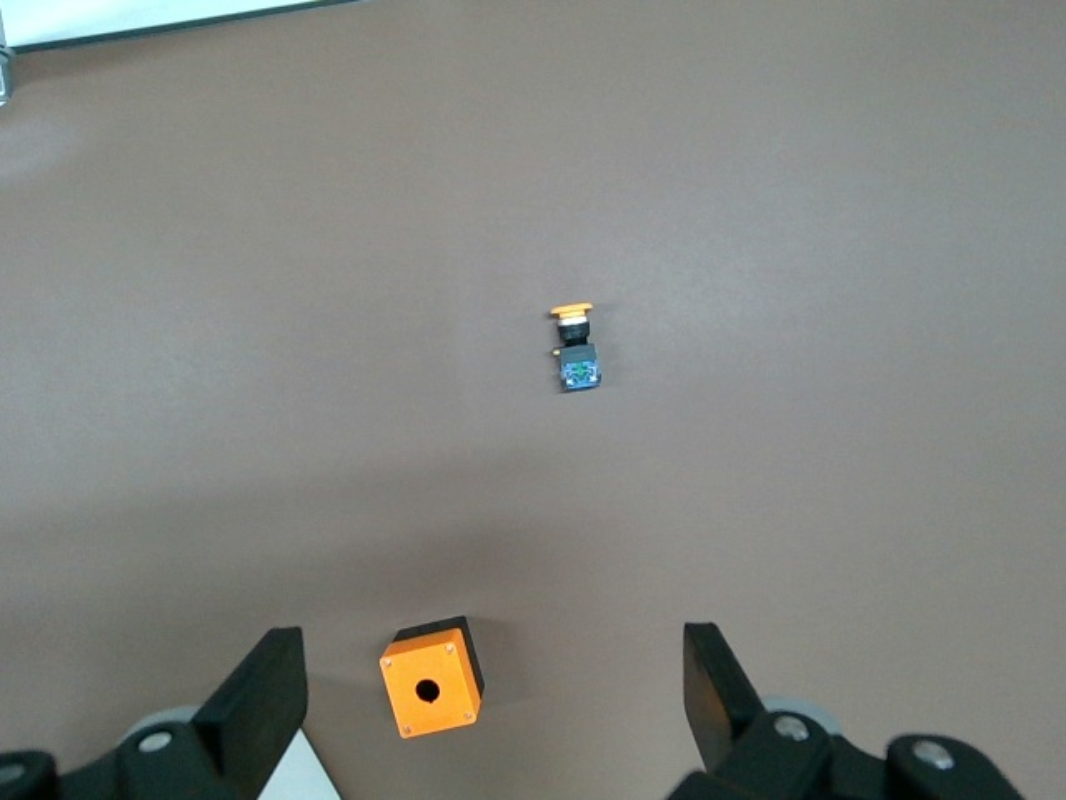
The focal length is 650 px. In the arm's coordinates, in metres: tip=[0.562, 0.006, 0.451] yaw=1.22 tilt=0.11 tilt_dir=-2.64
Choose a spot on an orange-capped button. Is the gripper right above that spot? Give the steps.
Orange-capped button: pixel (575, 349)
Where the gripper would land: (560, 443)
Gap right in the picture ≈ 0.015 m
Gap up in the picture ≈ 0.089 m
Picture right, in the arm's axes = (cos(yaw), sin(yaw)) = (cos(1.22), sin(1.22)) = (0.344, 0.939)
Picture up, in the arm's axes = (-sin(yaw), cos(yaw)) = (-0.939, 0.344)
Move = gap right * picture right + gap up * picture up = 0.015 * (0.344, 0.939) + 0.089 * (-0.939, 0.344) = (-0.078, 0.045) m
Goal = tip + move = (0.562, 0.006) + (-0.078, 0.045) = (0.484, 0.051) m
Distance to move = sqrt((-0.078)^2 + 0.045^2) = 0.090 m
Lined up (within 0.02 m)? 0.090 >= 0.02, so no
